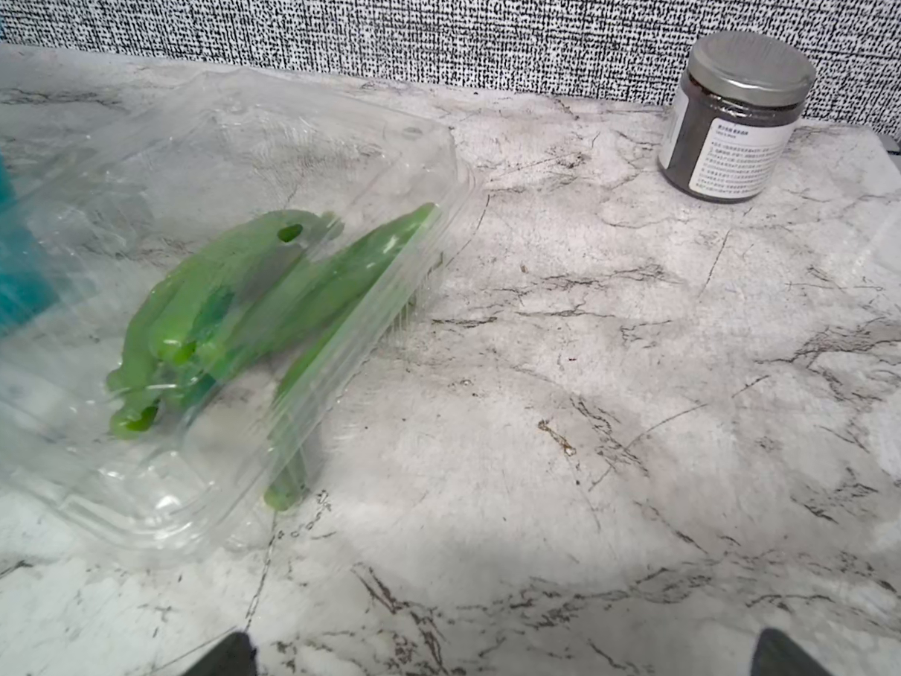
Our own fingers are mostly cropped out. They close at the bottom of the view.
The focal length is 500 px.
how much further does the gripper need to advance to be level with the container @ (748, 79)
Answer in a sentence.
Along the gripper's pointing direction, the container @ (748, 79) lies ahead of the fingertips by 229 millimetres.

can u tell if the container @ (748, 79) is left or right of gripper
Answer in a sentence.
In the photo, the container @ (748, 79) is found to the right of the gripper.

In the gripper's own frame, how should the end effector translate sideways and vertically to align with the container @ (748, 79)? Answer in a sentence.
The sideways and vertical offset from the gripper's axis to the container @ (748, 79) is 122 millimetres right and 102 millimetres up.

